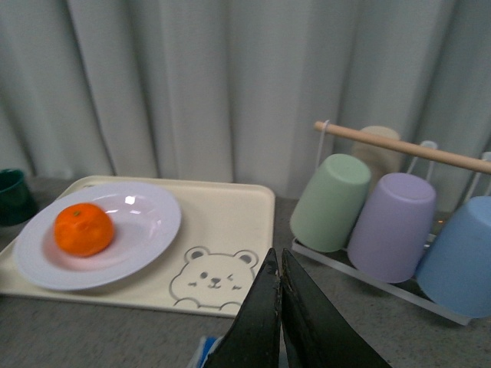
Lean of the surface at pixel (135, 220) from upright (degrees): 88
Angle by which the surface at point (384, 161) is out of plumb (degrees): 6
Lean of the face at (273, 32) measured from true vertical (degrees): 5
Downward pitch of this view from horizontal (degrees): 32
